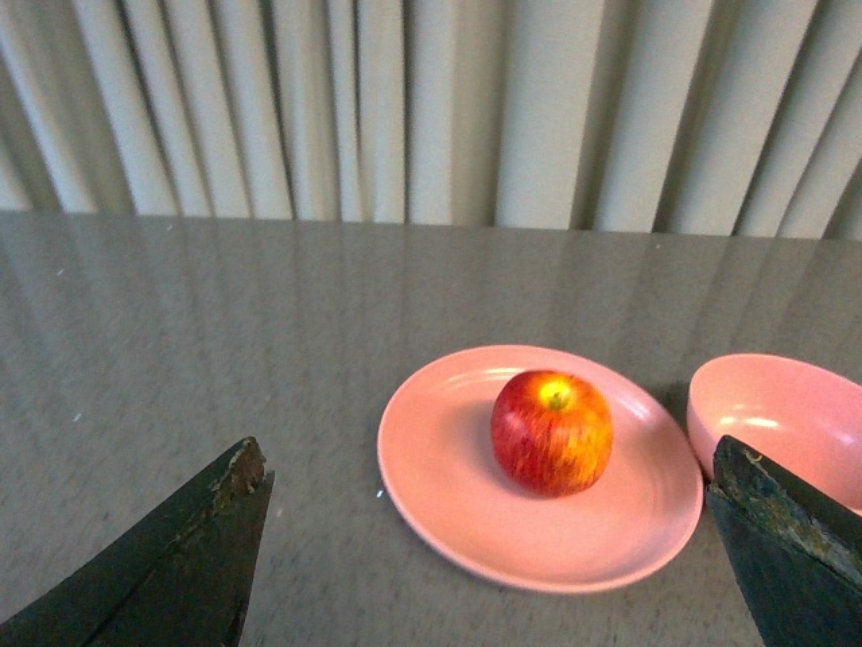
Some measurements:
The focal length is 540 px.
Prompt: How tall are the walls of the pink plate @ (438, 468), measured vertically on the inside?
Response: roughly 0.9 inches

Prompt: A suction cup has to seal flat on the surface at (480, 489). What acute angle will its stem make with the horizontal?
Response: roughly 89 deg

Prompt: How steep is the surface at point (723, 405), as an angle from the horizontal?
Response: roughly 65 deg

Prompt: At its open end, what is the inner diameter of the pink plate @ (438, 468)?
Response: roughly 7.3 inches

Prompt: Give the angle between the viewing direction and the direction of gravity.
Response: roughly 57 deg

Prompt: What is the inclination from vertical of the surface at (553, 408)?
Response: roughly 84 deg

